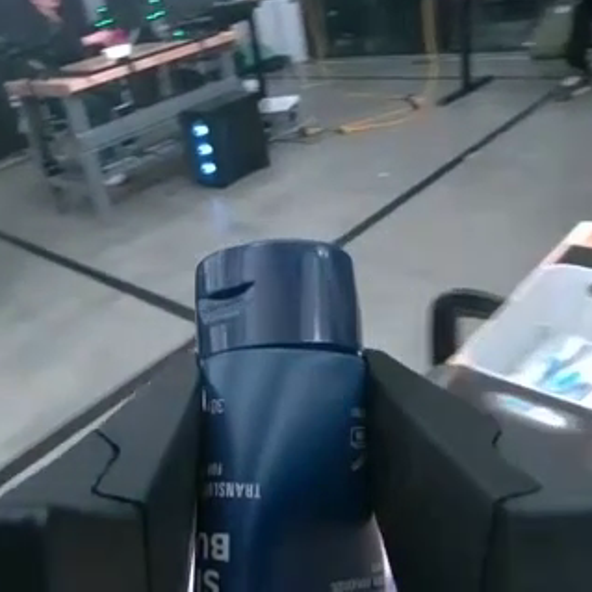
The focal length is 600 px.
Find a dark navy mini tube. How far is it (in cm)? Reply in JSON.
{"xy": [288, 539], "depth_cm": 8.1}
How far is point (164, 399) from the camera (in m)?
0.084
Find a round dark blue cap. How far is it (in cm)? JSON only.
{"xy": [275, 286], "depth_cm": 9.2}
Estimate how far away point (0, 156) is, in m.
4.588
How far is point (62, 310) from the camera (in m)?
2.742
